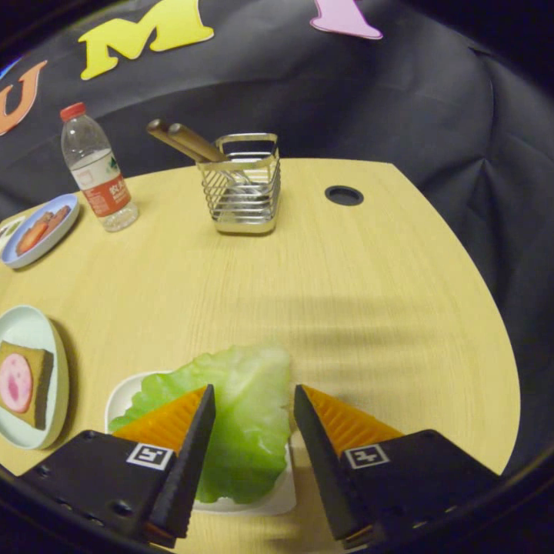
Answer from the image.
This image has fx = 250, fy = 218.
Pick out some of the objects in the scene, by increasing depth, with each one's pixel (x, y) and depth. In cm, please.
wooden handled utensil: [158, 128]; 13.6 cm
wooden handled utensil: [180, 133]; 14.4 cm
plastic water bottle: [87, 152]; 20.6 cm
metal wire basket: [241, 192]; 26.8 cm

